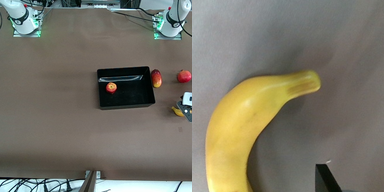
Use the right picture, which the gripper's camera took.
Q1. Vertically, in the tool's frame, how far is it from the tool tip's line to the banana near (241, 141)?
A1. Up: 2.3 cm

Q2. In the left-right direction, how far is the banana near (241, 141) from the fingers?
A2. Left: 0.5 cm

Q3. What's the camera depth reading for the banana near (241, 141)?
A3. 15.9 cm

